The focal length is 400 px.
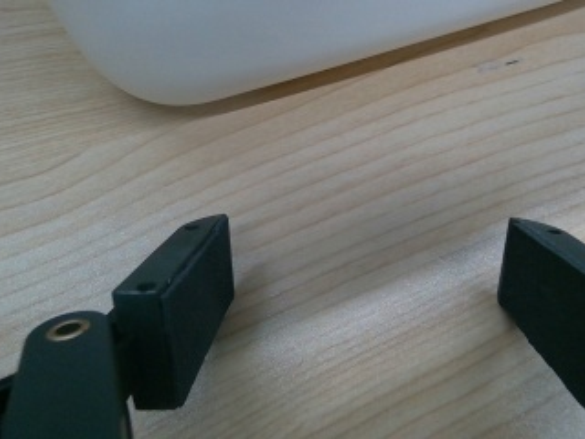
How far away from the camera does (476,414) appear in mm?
89

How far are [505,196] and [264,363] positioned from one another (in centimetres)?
8.5

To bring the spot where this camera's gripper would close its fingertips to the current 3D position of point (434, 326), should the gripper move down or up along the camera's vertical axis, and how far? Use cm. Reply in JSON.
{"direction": "down", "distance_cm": 2.0}

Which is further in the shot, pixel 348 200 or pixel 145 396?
pixel 348 200

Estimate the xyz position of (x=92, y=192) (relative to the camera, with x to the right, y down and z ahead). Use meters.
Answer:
(-0.062, -0.008, 0.129)

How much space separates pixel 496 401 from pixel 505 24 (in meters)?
0.14

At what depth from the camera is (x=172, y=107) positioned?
0.475ft

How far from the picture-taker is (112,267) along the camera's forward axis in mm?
116

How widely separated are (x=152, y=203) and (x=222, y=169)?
0.02m

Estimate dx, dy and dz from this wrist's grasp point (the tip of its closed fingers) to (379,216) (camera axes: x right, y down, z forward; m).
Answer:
(0.006, -0.008, 0.004)

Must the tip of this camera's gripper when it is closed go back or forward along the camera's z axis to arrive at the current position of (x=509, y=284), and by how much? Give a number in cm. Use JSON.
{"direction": "back", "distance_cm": 2.4}

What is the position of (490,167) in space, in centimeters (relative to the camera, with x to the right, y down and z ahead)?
(6.3, -1.7, 12.1)

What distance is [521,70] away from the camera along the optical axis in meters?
0.14

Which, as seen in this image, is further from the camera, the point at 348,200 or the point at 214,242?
the point at 348,200

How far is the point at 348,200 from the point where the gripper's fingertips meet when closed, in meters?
0.02

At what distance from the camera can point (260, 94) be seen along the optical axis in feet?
0.47

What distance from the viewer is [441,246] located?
110 mm

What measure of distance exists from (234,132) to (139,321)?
8.7 cm

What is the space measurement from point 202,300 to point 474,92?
0.392ft

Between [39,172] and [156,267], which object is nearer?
[156,267]

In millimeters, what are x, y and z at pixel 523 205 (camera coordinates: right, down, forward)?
(70, -4, 114)

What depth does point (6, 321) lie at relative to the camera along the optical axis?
0.364 ft

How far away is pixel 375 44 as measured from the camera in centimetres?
13.0

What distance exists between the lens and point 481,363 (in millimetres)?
94

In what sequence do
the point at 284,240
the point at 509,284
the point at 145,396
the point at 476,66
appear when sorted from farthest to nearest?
the point at 476,66 > the point at 284,240 > the point at 509,284 > the point at 145,396

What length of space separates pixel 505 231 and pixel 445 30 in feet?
0.24

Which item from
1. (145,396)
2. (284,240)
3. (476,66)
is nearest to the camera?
(145,396)
